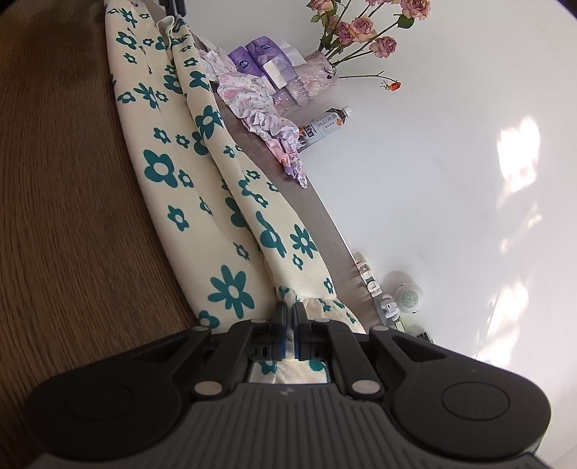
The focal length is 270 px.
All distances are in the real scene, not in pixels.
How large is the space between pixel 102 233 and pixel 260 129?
396mm

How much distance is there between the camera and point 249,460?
35 millimetres

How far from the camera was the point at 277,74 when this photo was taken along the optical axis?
56.2 cm

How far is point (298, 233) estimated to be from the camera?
196 millimetres

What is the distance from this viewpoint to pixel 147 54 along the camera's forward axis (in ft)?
0.595

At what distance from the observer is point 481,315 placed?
24.73 inches

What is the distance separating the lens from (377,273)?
28.58 inches

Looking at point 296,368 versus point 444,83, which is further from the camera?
point 444,83

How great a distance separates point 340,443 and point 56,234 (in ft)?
0.356

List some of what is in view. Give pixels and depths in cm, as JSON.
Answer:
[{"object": "flowered cloth", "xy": [216, 202], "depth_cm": 17.1}]

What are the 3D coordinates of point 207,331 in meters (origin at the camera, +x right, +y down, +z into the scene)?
(-0.028, 0.030, 0.088)

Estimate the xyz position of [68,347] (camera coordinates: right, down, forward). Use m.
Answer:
(-0.069, 0.032, 0.059)

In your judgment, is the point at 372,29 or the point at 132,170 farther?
the point at 372,29

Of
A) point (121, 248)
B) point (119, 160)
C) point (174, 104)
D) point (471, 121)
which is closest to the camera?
point (121, 248)

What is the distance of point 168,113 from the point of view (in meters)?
0.172

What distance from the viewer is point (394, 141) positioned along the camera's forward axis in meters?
0.686

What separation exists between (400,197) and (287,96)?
42.3 cm

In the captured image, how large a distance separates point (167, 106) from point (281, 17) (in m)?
0.963
